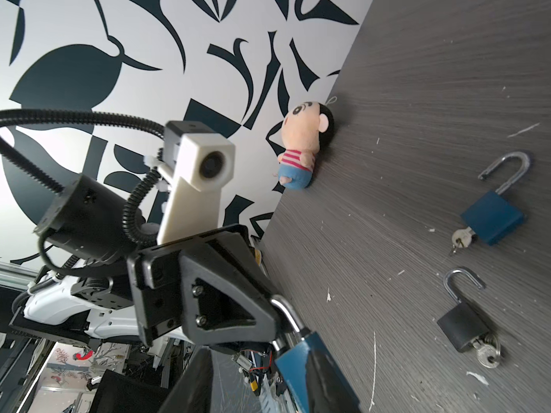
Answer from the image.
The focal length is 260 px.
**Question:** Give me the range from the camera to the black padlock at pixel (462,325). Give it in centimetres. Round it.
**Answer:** around 23 cm

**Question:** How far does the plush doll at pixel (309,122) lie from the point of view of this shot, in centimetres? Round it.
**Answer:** around 51 cm

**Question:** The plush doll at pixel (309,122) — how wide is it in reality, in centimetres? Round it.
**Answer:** around 8 cm

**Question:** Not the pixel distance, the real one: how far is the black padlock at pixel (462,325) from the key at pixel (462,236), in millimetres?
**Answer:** around 80 mm

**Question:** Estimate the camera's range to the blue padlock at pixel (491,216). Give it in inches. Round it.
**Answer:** around 9 in

